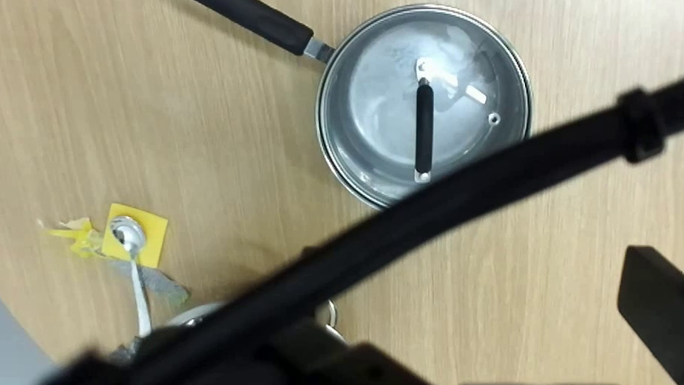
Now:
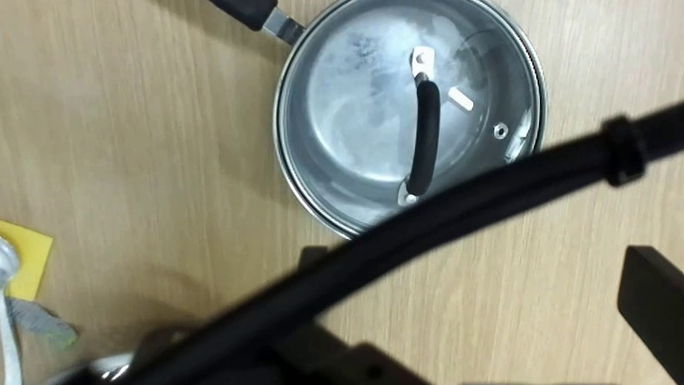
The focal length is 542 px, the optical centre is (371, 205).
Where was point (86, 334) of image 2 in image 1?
[195, 293]
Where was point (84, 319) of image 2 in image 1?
[193, 282]
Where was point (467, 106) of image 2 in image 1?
[480, 98]
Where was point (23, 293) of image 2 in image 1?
[149, 262]
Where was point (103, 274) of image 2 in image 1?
[204, 246]
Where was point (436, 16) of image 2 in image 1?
[450, 27]
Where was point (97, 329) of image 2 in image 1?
[203, 290]
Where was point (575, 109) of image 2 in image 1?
[580, 94]
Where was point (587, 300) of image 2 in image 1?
[609, 263]
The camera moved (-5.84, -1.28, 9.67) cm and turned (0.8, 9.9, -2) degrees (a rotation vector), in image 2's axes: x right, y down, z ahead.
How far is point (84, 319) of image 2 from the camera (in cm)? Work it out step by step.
In image 1: (193, 282)
Lens distortion: small
Without the rotation = (193, 282) rotated by (-0.8, -9.9, 2) degrees = (78, 288)
Parallax in y = 288 − 319 = -31 px
Pixels from centre = 288 − 205 = 83 px
Depth = (focal length × move down − pixels from centre × move ahead) / parallax = (542 × (-1.28) − 83 × 9.67) / (-31) = (-693.76 − 802.61) / (-31) = -1496.37 / (-31) = 48.3 cm
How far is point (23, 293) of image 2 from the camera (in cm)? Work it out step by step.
In image 1: (149, 262)
Lens distortion: small
Without the rotation = (149, 262) rotated by (-0.8, -9.9, 2) degrees = (27, 265)
Parallax in y = 265 − 293 = -28 px
Pixels from centre = 265 − 205 = 60 px
Depth = (focal length × move down − pixels from centre × move ahead) / parallax = (542 × (-1.28) − 60 × 9.67) / (-28) = (-693.76 − 580.2) / (-28) = -1273.96 / (-28) = 45.5 cm
